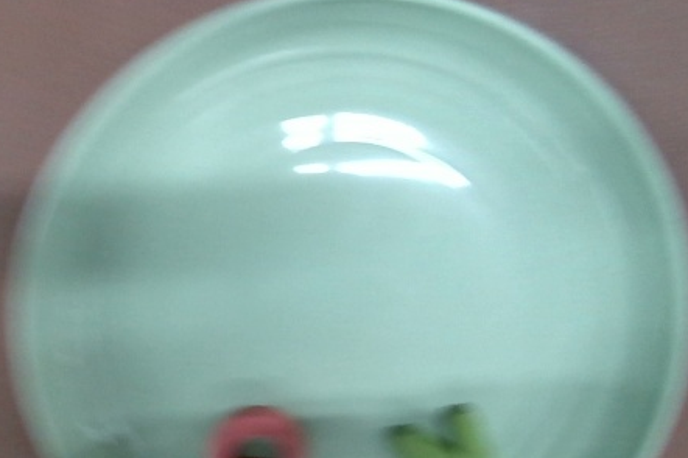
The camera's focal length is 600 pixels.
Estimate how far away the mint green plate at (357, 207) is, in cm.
17.5
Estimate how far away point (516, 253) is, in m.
0.191
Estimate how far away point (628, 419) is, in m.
0.184
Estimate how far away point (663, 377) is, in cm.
17.6
